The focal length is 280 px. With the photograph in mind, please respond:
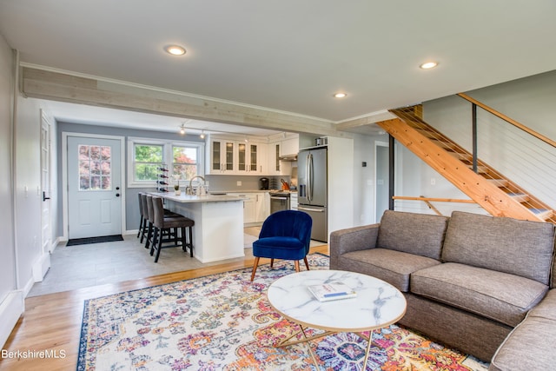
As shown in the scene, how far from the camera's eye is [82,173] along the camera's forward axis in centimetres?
575

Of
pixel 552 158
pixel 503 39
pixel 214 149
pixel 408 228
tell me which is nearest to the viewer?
pixel 503 39

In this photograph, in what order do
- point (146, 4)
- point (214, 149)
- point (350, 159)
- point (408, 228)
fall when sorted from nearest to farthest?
point (146, 4), point (408, 228), point (350, 159), point (214, 149)

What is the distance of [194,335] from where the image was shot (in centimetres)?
211

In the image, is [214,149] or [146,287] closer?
[146,287]

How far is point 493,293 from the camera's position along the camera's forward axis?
174cm

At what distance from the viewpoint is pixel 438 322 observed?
197cm

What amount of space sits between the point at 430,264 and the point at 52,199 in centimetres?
580

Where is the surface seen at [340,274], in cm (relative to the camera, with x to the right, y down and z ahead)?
(47, 68, 211)

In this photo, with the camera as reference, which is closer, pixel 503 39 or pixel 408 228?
pixel 503 39

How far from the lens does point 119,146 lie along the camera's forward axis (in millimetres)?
6062

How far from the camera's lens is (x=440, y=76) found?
3104 mm

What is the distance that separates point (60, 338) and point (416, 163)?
539cm

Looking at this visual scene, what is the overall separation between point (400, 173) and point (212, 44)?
4554 millimetres

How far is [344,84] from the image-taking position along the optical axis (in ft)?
10.9

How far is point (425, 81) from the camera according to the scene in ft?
10.6

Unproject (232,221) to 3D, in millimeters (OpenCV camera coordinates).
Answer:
(-690, 552, 4195)

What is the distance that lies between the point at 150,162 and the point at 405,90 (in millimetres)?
5519

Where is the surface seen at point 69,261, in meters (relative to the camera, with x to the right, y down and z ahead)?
(-3.06, 1.11, 4.08)

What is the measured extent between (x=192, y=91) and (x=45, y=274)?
9.64 ft

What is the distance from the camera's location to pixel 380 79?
10.4 feet

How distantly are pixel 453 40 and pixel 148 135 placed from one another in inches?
236

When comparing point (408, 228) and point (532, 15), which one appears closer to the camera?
point (532, 15)
